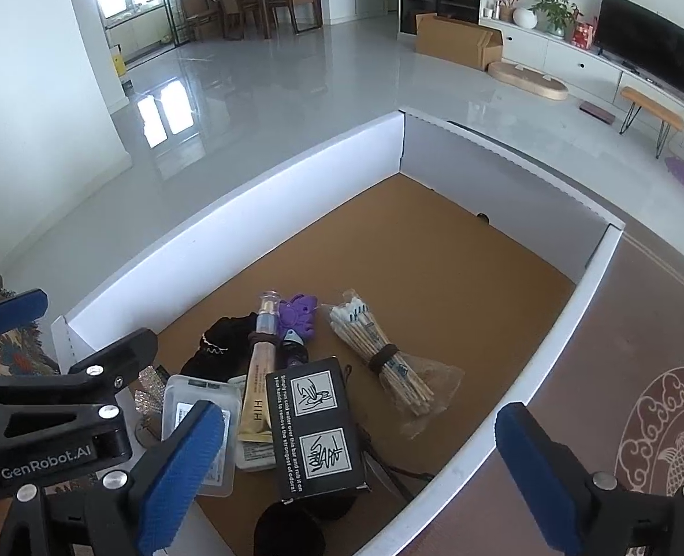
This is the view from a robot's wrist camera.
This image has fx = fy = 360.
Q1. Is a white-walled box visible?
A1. yes

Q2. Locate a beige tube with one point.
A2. (261,378)

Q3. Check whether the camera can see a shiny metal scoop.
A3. no

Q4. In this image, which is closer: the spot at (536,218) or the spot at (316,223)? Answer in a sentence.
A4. In the depth comparison of the spot at (536,218) and the spot at (316,223), the closer one is the spot at (536,218).

